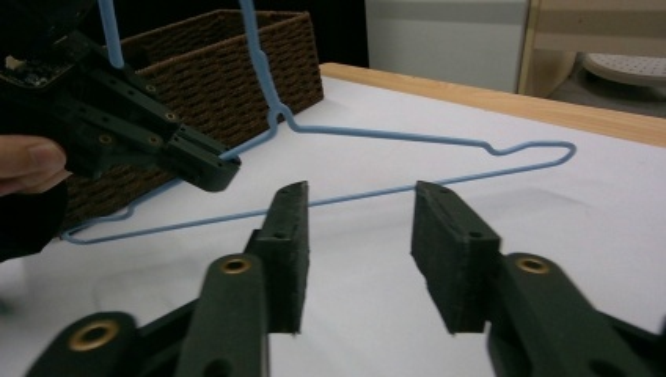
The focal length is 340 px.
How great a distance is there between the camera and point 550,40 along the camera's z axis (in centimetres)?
119.0

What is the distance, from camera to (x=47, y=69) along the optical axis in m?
0.158

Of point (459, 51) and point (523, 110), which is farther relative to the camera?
point (459, 51)

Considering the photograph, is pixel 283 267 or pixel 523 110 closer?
pixel 283 267

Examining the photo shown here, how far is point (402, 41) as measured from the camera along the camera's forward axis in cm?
152.1

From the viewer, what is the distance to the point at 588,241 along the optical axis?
0.753 ft

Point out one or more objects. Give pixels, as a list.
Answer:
- hanger (409,135)

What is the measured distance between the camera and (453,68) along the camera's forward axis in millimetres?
1443

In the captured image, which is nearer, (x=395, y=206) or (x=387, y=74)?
(x=395, y=206)

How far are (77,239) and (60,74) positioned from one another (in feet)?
0.756

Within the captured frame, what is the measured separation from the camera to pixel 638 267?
0.685 ft

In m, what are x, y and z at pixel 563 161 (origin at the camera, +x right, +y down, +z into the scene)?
(0.202, -0.025, 0.296)

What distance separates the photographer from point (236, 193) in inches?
13.71

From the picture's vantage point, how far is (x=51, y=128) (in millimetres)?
158

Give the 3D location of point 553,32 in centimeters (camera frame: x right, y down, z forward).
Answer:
(77.1, -54.6, 117.3)

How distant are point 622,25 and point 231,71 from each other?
1252 mm

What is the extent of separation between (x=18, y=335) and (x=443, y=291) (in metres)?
0.321

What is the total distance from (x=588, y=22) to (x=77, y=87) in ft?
4.648
